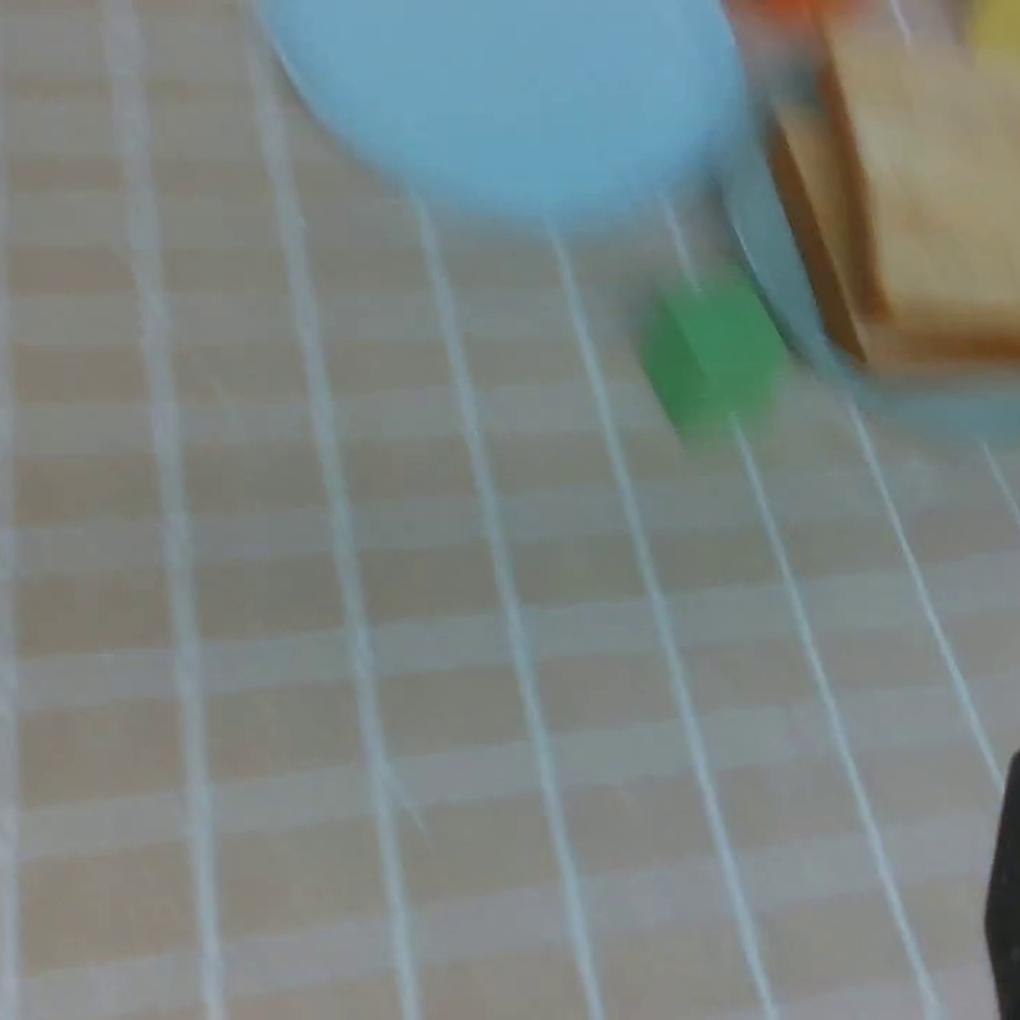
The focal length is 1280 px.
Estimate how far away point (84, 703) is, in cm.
35.6
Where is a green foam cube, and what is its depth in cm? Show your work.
Position in the image: (714, 352)
Opposite edges: (695, 289), (733, 420)
Apparent size = sqrt((733 - 695)^2 + (420 - 289)^2) = 136 px
Actual size ≈ 4.7 cm
Depth = focal length * actual size / apparent size = 1280 * 4.7 / 136 = 44.2 cm
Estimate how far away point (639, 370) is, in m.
0.464
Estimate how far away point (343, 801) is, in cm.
35.8
